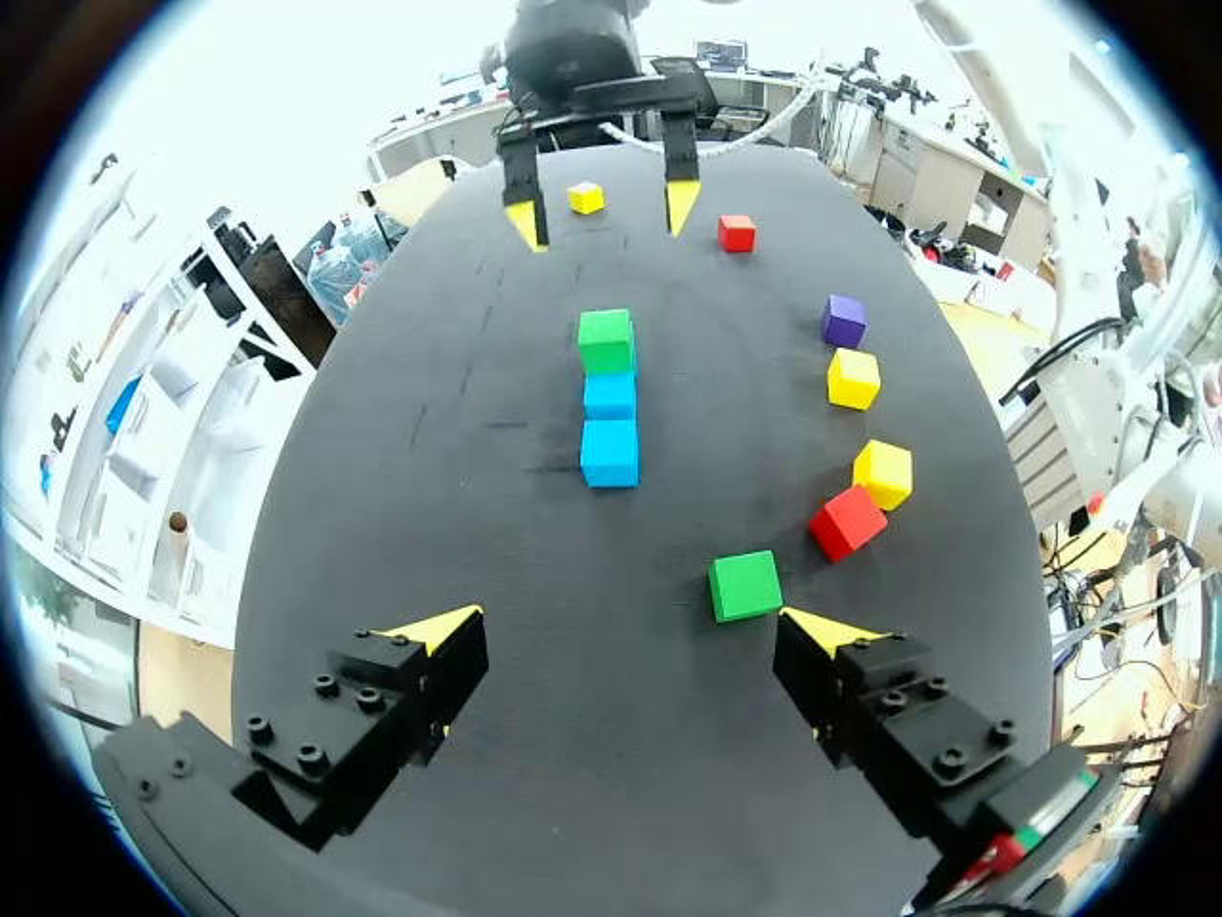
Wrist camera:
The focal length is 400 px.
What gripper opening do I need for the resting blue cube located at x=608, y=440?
roughly 3.2cm

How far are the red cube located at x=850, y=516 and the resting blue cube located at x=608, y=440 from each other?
roughly 14.4cm

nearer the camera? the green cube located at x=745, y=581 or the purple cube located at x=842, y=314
the green cube

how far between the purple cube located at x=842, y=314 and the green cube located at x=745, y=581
roughly 22.1cm

